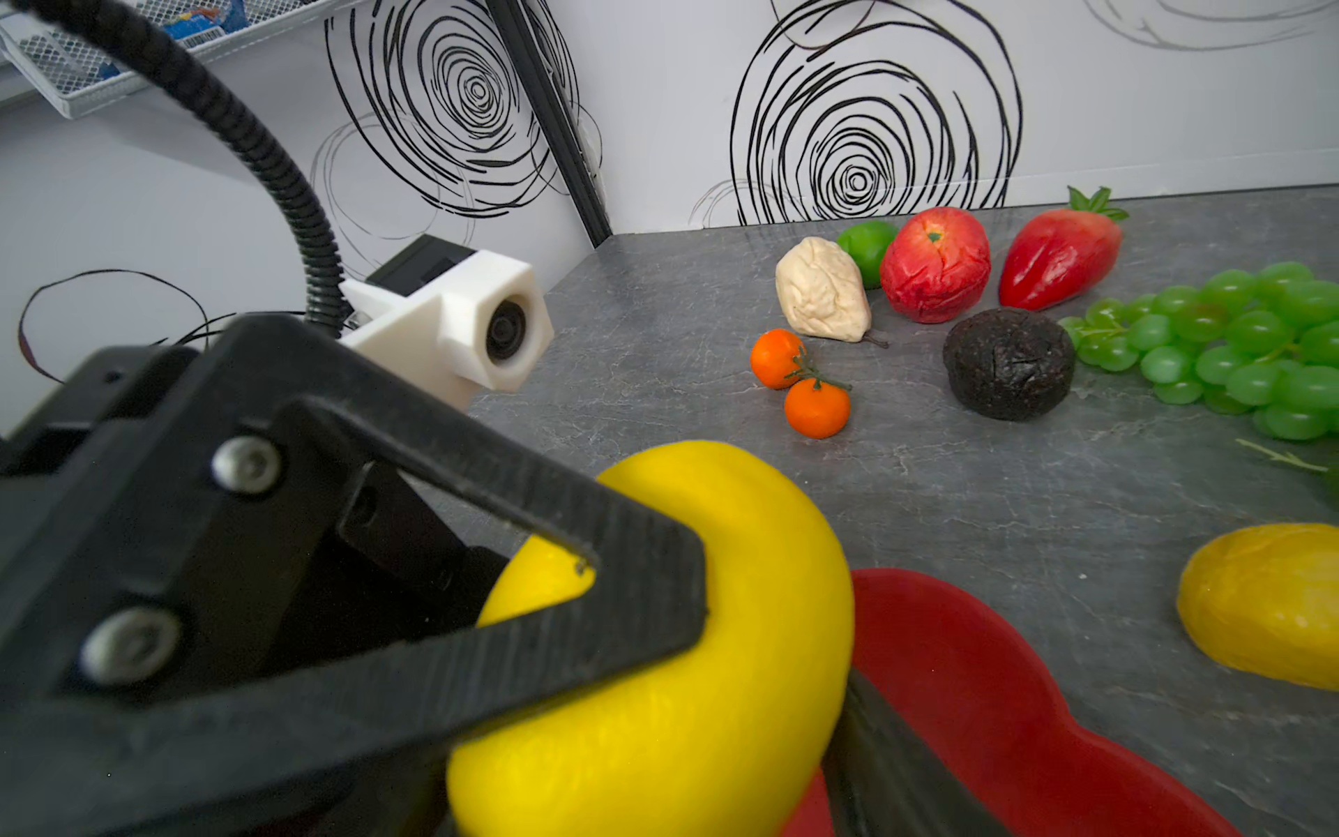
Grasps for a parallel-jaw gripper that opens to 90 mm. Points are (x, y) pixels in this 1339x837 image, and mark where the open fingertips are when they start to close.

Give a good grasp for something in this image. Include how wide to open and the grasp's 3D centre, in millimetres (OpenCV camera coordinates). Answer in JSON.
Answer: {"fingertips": [[773, 434], [865, 402]], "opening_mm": 65, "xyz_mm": [116, 3, 330]}

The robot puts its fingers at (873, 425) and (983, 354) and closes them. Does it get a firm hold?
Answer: No

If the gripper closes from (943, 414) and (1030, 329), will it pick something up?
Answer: Yes

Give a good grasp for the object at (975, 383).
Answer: [[918, 363], [1099, 390]]

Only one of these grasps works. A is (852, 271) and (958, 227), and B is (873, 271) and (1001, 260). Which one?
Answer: B

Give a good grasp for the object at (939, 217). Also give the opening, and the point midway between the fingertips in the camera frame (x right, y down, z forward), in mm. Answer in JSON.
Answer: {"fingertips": [[874, 287], [997, 250]], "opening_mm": 82, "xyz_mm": [204, -98, 341]}

